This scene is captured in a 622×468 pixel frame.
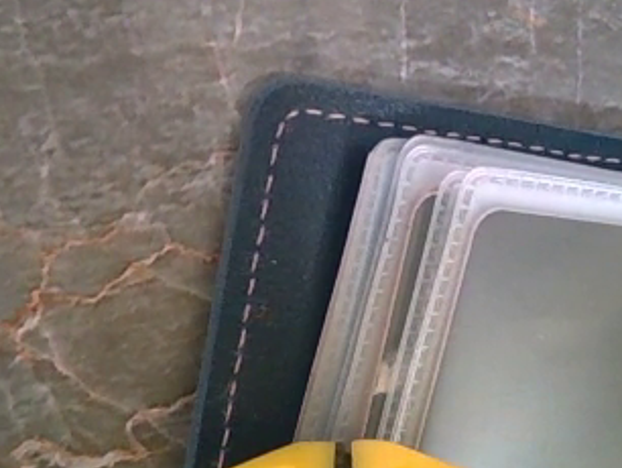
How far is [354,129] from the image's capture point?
8.6 centimetres

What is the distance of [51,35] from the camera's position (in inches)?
2.98

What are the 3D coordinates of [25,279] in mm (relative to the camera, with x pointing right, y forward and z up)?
(-29, 83, -5)

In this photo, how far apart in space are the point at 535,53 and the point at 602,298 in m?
0.031

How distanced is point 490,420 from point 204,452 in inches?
1.35

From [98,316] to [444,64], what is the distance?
0.158 ft

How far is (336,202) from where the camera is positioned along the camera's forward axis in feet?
0.287

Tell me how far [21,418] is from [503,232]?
56 mm

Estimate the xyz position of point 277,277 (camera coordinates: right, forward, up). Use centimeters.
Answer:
(-0.4, 8.9, -0.5)

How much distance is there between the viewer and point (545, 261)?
0.093 metres

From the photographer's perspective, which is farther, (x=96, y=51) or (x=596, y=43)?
(x=596, y=43)

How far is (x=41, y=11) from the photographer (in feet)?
0.245

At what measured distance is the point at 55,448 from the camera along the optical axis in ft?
0.297

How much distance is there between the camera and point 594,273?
0.095 metres

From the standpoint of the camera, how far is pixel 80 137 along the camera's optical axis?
0.080m

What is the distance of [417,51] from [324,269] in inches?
1.06

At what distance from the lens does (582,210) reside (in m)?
0.093

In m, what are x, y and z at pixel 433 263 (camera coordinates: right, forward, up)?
(0.014, 0.088, -0.003)
